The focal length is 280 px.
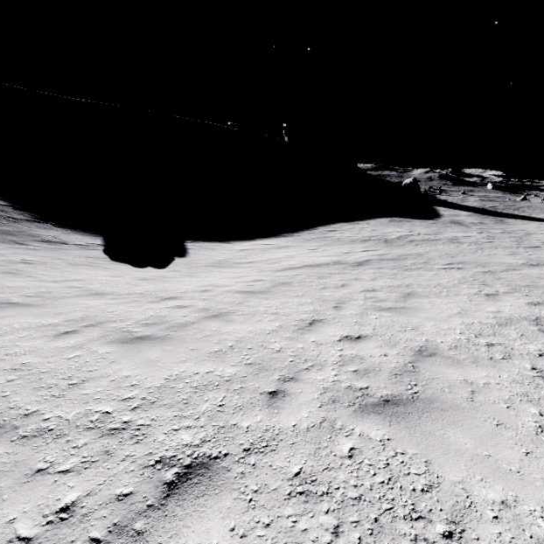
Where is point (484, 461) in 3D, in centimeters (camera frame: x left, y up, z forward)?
(-195, -174, 256)

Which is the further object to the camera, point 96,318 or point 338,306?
point 338,306

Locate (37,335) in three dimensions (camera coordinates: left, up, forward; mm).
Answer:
(4168, -1130, 5022)

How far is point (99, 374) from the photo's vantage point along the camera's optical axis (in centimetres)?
386

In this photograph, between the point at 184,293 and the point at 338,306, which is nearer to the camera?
the point at 338,306

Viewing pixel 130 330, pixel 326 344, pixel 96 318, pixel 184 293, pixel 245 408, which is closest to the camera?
pixel 245 408

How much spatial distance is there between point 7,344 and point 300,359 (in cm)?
481

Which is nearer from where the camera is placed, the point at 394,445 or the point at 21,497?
the point at 21,497

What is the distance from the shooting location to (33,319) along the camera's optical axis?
227 inches

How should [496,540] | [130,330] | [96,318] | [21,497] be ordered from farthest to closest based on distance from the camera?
1. [96,318]
2. [130,330]
3. [21,497]
4. [496,540]

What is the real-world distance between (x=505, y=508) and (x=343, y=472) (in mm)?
1210

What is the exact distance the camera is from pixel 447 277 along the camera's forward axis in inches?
415

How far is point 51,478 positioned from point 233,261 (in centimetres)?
1366

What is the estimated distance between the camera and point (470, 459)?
2583 millimetres

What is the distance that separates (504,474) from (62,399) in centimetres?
456

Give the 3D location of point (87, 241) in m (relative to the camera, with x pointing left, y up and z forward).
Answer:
(11.44, 1.87, 17.53)

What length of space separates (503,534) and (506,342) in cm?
411

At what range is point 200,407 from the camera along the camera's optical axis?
3.27m

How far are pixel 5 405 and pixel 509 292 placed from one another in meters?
11.4

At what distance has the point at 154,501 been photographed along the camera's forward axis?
7.05 ft

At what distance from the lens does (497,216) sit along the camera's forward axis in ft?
136

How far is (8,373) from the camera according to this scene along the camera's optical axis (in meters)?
3.77

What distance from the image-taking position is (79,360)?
4205 millimetres
